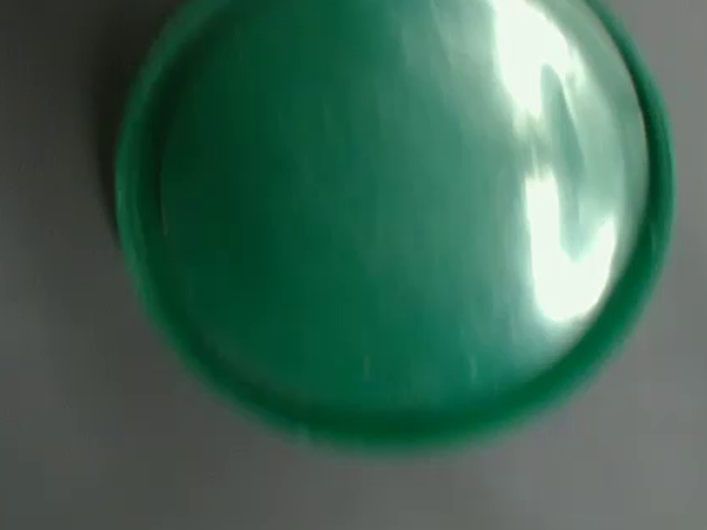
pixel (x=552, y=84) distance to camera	16 centimetres
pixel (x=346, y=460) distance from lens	19 centimetres
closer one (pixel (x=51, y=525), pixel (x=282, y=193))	Pixel (x=282, y=193)
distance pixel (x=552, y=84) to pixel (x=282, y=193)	5 centimetres
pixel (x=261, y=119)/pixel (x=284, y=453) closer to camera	Pixel (x=261, y=119)
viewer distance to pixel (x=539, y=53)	15 centimetres
